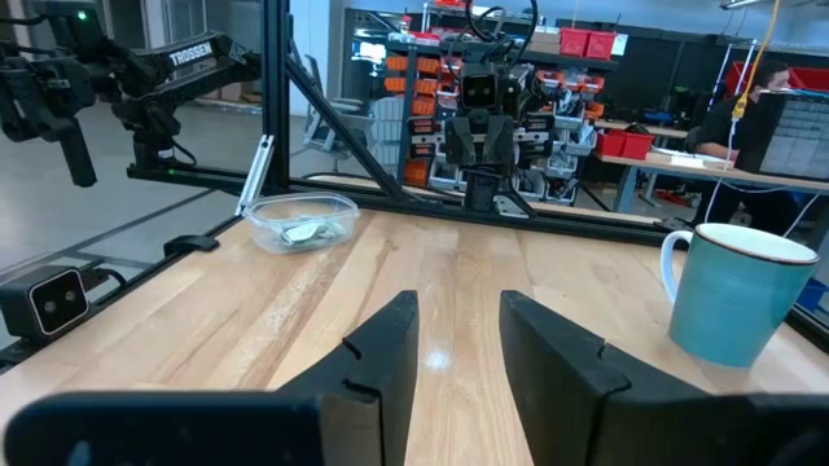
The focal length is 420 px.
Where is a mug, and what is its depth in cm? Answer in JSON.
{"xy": [746, 272], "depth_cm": 36.3}
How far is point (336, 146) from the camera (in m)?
3.253
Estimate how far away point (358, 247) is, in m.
0.575
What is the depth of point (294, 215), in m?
0.663
